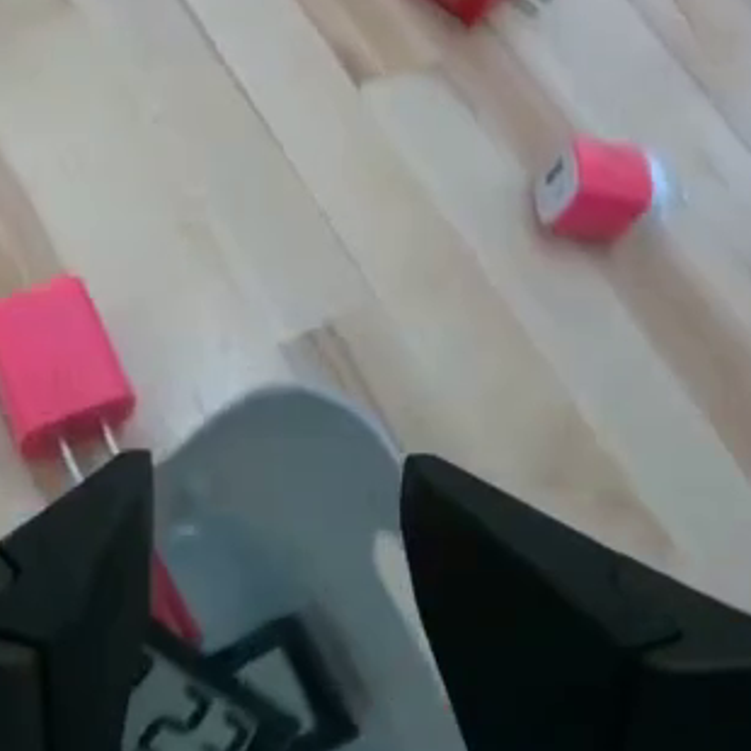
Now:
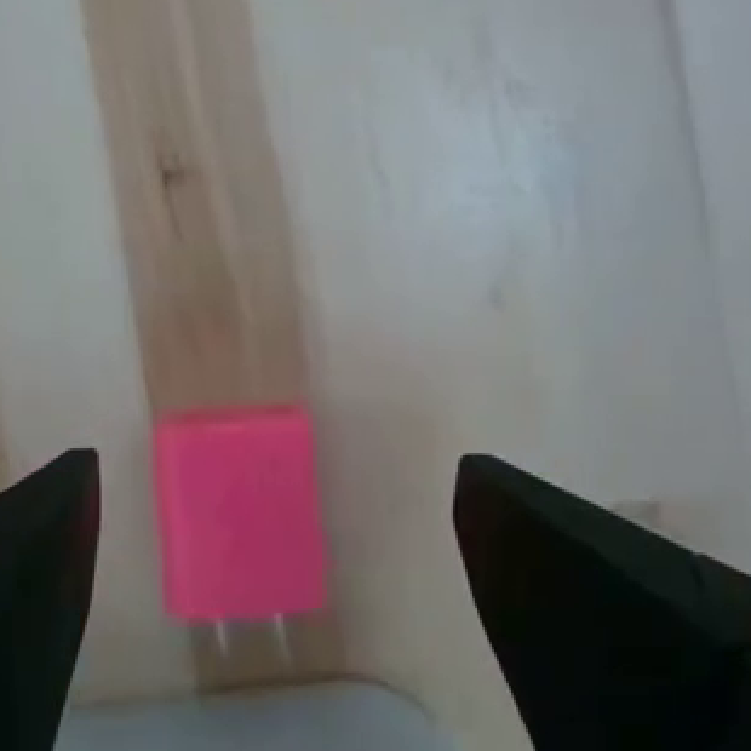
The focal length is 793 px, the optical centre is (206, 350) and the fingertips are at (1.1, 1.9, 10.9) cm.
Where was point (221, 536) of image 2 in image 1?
[45, 364]
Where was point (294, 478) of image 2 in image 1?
[86, 320]
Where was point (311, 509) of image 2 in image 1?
[103, 335]
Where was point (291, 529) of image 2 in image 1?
[93, 348]
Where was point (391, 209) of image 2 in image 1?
[103, 194]
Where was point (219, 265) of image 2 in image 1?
out of view
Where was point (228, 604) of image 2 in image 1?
[63, 408]
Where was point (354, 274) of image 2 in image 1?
[90, 235]
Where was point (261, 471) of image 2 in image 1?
[61, 316]
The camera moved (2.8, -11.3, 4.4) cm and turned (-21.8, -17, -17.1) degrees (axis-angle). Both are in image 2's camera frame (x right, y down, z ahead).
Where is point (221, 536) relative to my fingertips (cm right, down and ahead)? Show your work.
Match in image 1: (45, 364)
Lens distortion: small
Corrected for the turn = (45, 364) rotated by (21.8, 17, 17.1) degrees = (330, 38)
Shift in y = 38 - 536 = -498 px
Pixels from centre = 38 - 350 = -312 px
Depth = (focal length * move down - pixels from centre * move ahead) / shift = (793 * (-11.3) - (-312) * 4.4) / (-498) = (-8960.9 - (-1372.8)) / (-498) = -7588.1 / (-498) = 15.2 cm
Right of the camera = (x - centre x) * depth / focal length = (221 - 206) * 15.2 / 793 = 0.3 cm
Down from the camera = (y - centre y) * depth / focal length = (536 - 350) * 15.2 / 793 = 3.6 cm
From the fingertips = (right, down, depth) - fingertips = (0.3, 3.6, 15.2) - (1.1, 1.9, 10.9) = (-0.8, 1.7, 4.3) cm
Would closing now pinch that exact spot? no
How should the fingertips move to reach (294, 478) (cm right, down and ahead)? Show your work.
Match in image 1: (86, 320)
Lens distortion: small
Corrected for the turn = (86, 320) rotated by (21.8, 17, 17.1) degrees = (387, -2)
Shift in y = -2 - 478 = -480 px
Pixels from centre = -2 - 350 = -352 px
Depth = (focal length * move down - pixels from centre * move ahead) / shift = (793 * (-11.3) - (-352) * 4.4) / (-480) = (-8960.9 - (-1548.8)) / (-480) = -7412.1 / (-480) = 15.4 cm
Right of the camera = (x - centre x) * depth / focal length = (294 - 206) * 15.4 / 793 = 1.7 cm
Down from the camera = (y - centre y) * depth / focal length = (478 - 350) * 15.4 / 793 = 2.5 cm
From the fingertips = (right, down, depth) - fingertips = (1.7, 2.5, 15.4) - (1.1, 1.9, 10.9) = (0.6, 0.6, 4.5) cm
Would closing now pinch that exact spot? no
